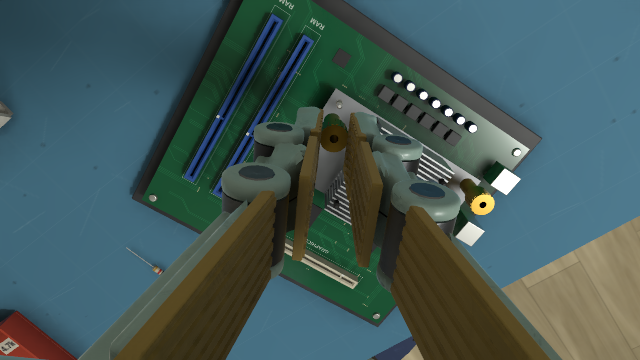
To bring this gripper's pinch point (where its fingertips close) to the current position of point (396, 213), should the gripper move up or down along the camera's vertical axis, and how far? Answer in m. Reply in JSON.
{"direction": "down", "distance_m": 0.023}

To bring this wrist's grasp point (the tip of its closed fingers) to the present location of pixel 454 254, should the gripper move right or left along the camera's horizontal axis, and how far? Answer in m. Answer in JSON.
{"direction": "right", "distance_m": 0.025}

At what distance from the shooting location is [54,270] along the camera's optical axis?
0.383 metres

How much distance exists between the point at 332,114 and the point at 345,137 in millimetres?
32

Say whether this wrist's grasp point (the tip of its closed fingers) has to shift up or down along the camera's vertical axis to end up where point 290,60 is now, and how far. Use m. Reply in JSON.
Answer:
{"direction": "up", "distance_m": 0.068}

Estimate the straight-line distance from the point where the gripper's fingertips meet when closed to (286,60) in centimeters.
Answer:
11.6

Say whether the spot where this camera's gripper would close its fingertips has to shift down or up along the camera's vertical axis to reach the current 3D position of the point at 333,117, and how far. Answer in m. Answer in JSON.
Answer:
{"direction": "up", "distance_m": 0.023}

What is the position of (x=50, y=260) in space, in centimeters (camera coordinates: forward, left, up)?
(37.9, 24.7, -7.4)

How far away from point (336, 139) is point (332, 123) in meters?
0.010

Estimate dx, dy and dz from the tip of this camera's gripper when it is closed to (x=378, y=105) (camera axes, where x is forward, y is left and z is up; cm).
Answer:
(9.8, -3.5, 4.1)

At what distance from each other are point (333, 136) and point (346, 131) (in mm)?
14

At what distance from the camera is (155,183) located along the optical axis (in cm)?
32.4

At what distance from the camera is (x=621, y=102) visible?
1.037 feet

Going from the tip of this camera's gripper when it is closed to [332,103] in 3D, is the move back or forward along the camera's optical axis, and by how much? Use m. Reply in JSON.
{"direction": "forward", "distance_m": 0.083}

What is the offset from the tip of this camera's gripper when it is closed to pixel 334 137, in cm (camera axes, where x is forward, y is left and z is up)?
(2.8, -0.1, 1.1)

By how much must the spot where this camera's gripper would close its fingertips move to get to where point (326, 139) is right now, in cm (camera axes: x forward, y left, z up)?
(1.8, 0.3, 0.9)

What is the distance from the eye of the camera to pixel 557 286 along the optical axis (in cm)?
133.8

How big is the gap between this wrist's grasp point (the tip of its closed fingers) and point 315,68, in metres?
0.111

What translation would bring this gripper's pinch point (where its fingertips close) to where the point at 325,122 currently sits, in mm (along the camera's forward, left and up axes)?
(25, 4, 19)

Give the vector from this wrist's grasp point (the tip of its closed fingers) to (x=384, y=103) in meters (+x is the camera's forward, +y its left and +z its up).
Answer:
(0.097, -0.040, 0.043)
